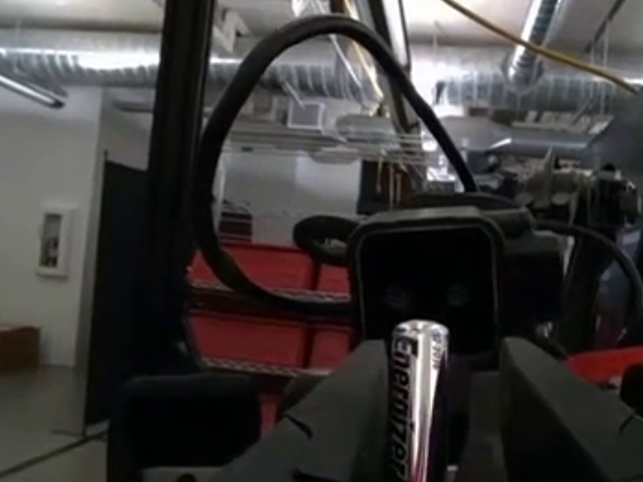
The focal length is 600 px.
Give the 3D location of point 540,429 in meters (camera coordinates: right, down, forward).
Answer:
(0.029, 0.025, 0.076)

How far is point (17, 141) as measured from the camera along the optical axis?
5286 mm

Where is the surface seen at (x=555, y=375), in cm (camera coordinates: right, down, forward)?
(3.4, 2.0, 8.4)

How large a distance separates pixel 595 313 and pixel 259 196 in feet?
14.994

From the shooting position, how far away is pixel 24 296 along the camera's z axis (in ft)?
16.471

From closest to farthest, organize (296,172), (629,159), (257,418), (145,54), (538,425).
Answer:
(538,425) → (257,418) → (629,159) → (145,54) → (296,172)

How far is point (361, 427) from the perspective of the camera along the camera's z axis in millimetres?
72

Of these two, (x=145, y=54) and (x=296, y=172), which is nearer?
(x=145, y=54)

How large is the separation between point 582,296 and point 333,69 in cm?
412.0

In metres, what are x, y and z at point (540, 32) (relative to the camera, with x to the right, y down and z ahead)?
(1.307, -1.243, 3.533)

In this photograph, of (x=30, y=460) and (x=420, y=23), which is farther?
(x=420, y=23)

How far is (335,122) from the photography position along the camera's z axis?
16.204 feet

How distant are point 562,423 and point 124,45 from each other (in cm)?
490.6

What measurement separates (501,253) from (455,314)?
24 millimetres

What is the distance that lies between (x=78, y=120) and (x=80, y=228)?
93.2 cm

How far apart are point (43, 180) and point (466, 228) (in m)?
5.550

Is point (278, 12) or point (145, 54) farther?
point (145, 54)

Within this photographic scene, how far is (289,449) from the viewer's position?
67 millimetres

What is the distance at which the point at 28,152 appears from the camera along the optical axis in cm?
526.3

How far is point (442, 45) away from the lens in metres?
4.162

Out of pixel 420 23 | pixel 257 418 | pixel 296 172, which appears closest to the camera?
pixel 257 418

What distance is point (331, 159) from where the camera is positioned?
16.304ft

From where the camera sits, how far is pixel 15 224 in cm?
514.2
